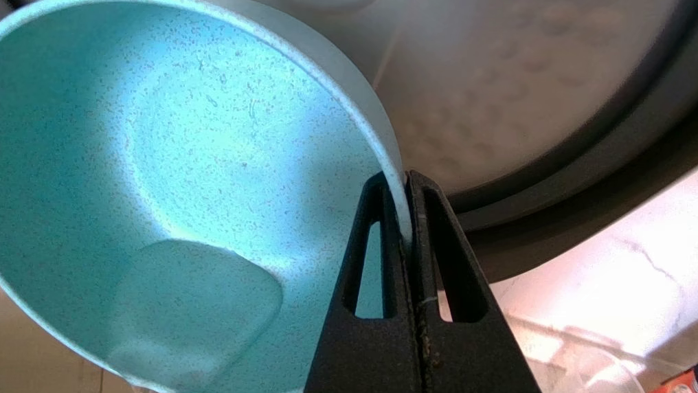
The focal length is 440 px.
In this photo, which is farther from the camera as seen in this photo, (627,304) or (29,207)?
(627,304)

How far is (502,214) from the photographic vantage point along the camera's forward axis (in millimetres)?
176

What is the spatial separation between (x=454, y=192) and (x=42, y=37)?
143 mm

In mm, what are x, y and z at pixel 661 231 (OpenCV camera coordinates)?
(275, 31, 381)

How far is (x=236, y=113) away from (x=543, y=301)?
39.7 centimetres

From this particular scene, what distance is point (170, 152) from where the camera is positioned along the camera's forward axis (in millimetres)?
166

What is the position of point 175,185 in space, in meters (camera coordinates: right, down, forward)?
(-0.067, -0.004, 0.172)

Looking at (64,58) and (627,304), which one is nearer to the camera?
(64,58)

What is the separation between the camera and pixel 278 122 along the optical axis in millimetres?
157

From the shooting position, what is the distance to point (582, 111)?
5.49 inches

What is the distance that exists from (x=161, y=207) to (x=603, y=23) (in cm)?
16.1

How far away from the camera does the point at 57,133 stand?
138 mm

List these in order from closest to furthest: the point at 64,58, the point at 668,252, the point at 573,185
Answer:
1. the point at 64,58
2. the point at 573,185
3. the point at 668,252

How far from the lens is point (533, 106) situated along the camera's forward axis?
0.481 feet

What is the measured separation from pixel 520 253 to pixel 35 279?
17.0 centimetres

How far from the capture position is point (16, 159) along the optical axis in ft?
0.422

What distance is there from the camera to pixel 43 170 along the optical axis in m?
0.139
